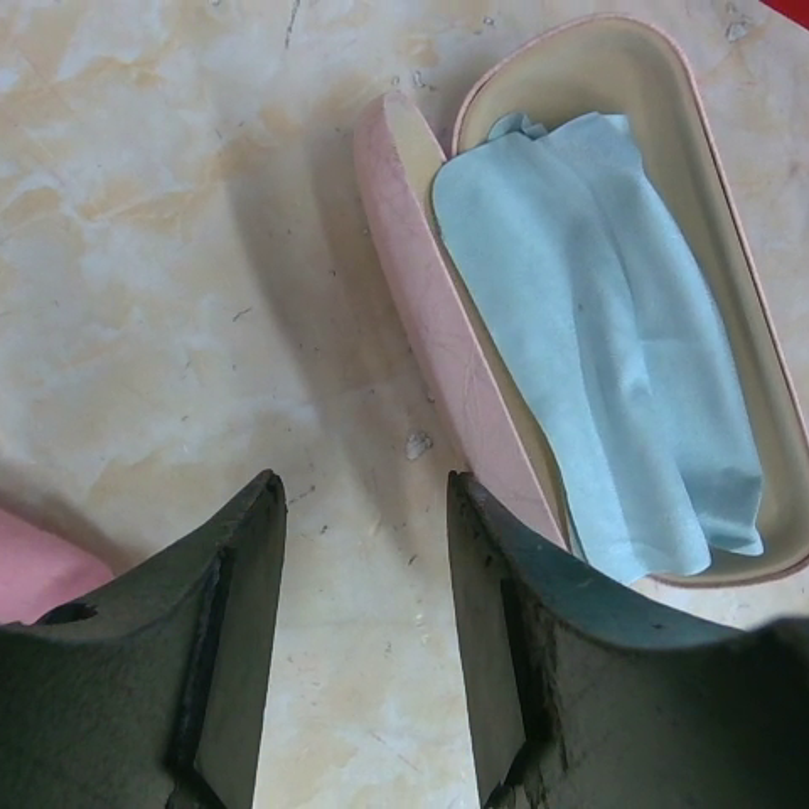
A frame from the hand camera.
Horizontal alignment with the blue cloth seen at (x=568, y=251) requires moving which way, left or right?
right

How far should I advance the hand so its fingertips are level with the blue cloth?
6.7cm

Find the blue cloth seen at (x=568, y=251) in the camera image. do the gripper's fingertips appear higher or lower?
lower

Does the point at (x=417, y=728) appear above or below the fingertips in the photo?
below

